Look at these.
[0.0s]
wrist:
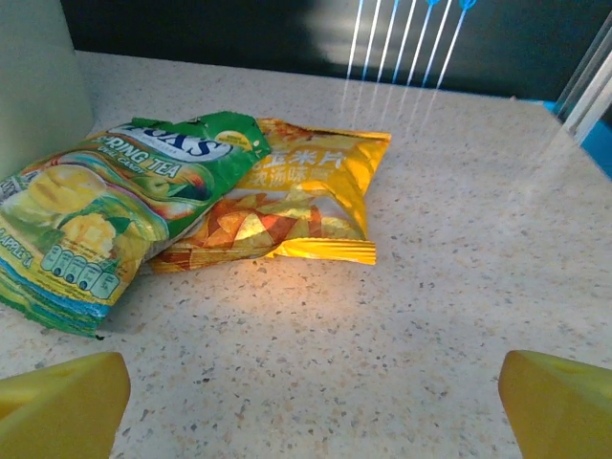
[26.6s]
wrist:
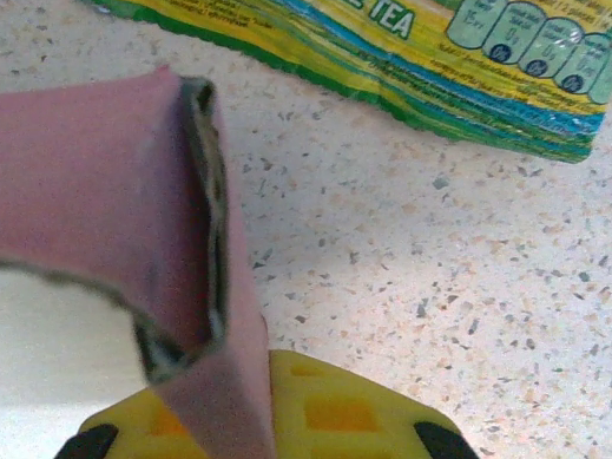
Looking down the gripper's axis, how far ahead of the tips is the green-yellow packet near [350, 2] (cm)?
4.5 cm
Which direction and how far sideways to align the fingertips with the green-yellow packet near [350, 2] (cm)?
right by 1.9 cm
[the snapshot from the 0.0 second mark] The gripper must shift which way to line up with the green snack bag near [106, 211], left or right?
left
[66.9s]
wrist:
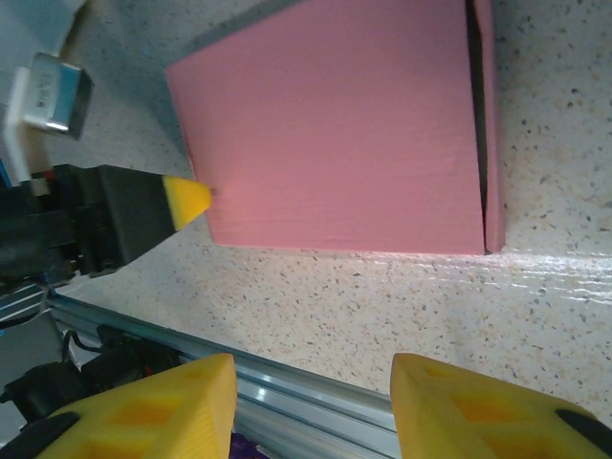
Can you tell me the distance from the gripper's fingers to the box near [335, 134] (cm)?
13.2 cm
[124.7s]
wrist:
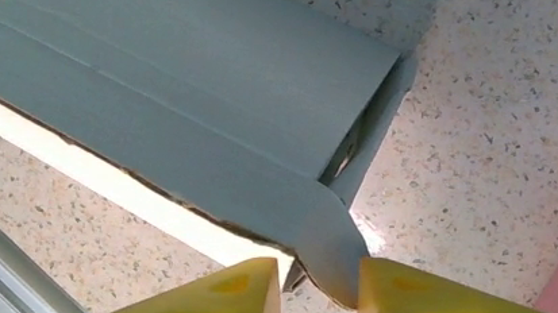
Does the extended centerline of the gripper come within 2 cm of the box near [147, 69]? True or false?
false
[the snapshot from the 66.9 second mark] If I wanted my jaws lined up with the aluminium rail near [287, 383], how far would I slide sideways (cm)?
left by 2.1 cm
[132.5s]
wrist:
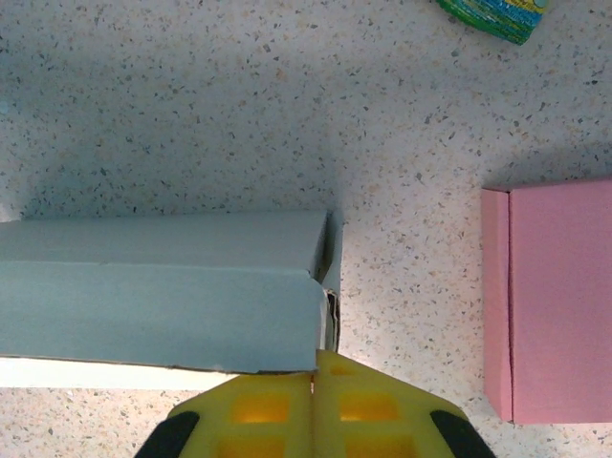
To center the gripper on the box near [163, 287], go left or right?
left
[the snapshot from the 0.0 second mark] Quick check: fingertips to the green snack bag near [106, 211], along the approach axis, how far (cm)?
10.1 cm
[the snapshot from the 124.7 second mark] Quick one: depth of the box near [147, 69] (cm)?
12.9 cm
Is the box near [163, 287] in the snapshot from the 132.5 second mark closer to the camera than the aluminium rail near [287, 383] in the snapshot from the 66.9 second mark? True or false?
true
